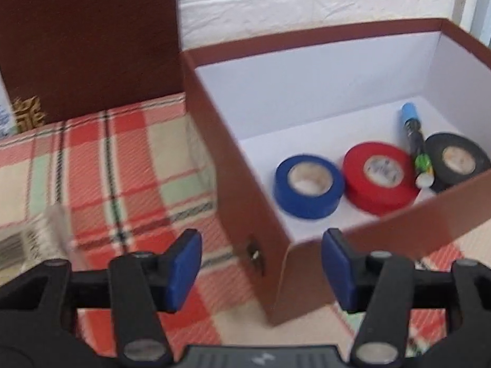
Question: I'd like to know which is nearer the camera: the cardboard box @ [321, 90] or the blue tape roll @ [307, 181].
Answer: The blue tape roll

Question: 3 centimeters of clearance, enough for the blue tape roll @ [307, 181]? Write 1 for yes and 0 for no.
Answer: 0

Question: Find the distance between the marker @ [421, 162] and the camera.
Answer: 12.2 inches

